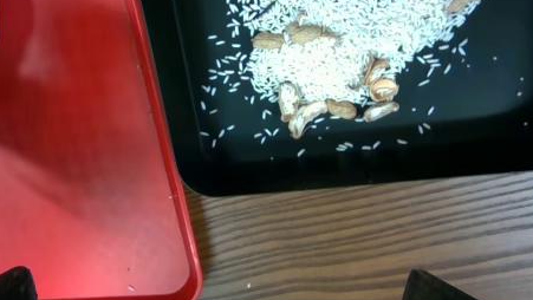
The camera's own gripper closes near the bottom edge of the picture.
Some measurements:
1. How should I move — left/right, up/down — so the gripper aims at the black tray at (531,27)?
19cm right; 4cm up
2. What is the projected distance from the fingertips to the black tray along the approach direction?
18cm
